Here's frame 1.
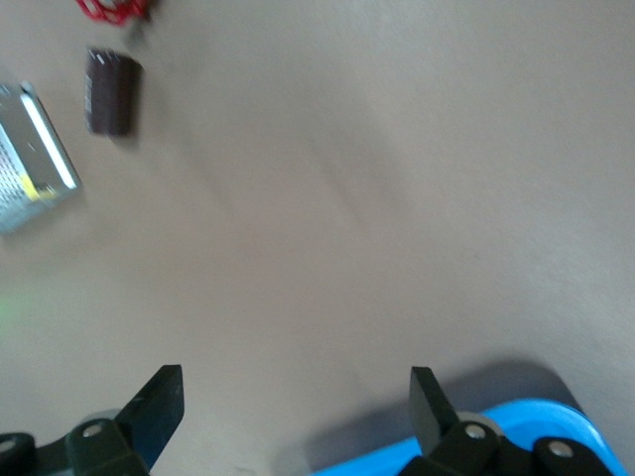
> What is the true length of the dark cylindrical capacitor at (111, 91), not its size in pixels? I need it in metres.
Approximately 0.062 metres
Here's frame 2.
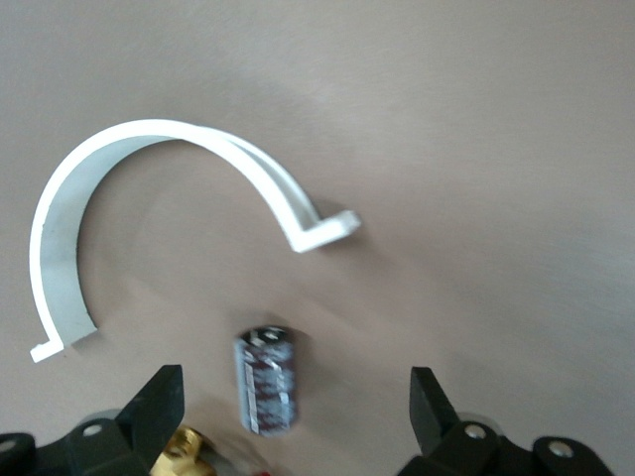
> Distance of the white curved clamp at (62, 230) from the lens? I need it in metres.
Approximately 0.213 metres
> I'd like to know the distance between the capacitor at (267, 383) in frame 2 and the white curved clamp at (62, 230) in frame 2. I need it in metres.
Approximately 0.143 metres
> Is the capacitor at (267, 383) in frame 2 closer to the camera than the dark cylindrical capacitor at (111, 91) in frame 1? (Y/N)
Y
